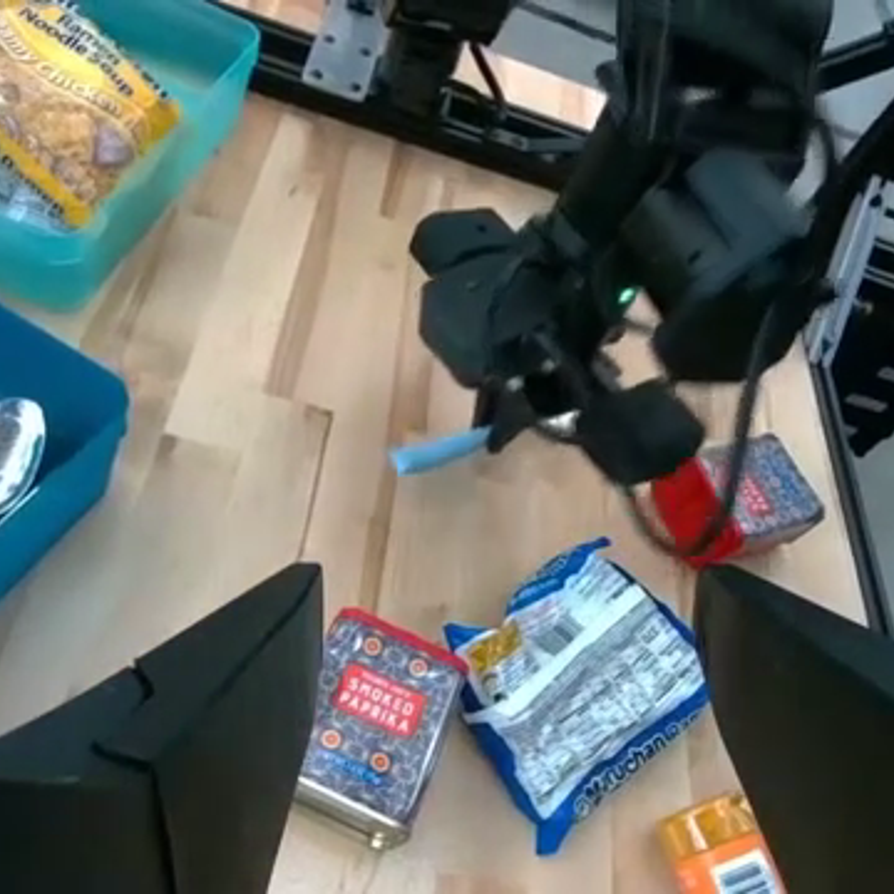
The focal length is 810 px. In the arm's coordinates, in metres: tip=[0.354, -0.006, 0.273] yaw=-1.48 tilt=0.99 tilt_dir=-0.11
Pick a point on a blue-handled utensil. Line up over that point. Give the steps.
Blue-handled utensil: pixel (438, 453)
Spot straight below the gripper: (267, 874)
Error right in the picture ≈ 0.067 m
Error up in the picture ≈ 0.214 m
Picture right, in the arm's axes = (cos(yaw), sin(yaw)) = (cos(-1.48), sin(-1.48)) = (0.091, -0.996)
Picture up, in the arm's axes = (-sin(yaw), cos(yaw)) = (0.996, 0.091)
Move = error right × picture right + error up × picture up = 0.067 × (0.091, -0.996) + 0.214 × (0.996, 0.091) = (0.219, -0.047) m
Target = tip + move = (0.354, -0.006) + (0.219, -0.047) = (0.573, -0.053) m
Distance to move = √(0.219² + (-0.047)²) = 0.224 m
Lined up before moving (within 0.02 m)? 0.224 ≥ 0.02, so no
